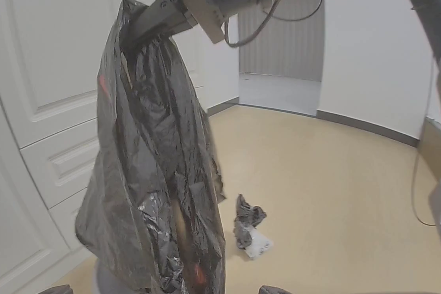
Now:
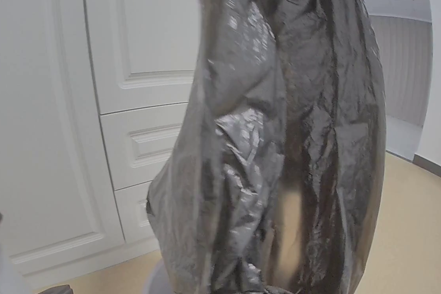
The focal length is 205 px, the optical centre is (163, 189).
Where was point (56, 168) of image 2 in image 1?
out of view
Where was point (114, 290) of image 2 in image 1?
[75, 293]
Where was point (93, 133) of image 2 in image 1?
[18, 167]
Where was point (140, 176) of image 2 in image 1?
[67, 191]
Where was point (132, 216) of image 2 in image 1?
[70, 227]
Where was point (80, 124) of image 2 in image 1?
[5, 162]
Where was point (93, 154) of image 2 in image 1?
[22, 184]
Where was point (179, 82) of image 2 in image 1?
[81, 103]
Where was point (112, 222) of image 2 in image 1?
[55, 237]
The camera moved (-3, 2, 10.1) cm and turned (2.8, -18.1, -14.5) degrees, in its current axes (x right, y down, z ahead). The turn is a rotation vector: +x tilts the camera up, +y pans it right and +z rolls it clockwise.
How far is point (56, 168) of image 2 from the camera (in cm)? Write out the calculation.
Same point in image 1: out of view, so can't triangulate
Depth ≈ 41.0 cm
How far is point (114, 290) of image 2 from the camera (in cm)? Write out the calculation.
Same point in image 1: (75, 293)
Lens distortion: too large to triangulate
Depth ≈ 53.7 cm
